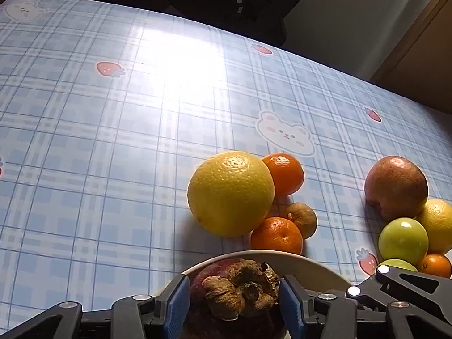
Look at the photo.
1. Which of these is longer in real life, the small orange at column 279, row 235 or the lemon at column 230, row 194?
The lemon.
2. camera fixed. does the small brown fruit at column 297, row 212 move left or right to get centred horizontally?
Left.
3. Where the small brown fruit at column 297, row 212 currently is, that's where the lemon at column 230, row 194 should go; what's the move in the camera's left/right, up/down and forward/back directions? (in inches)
Right 2 inches, down 0 inches and forward 2 inches.
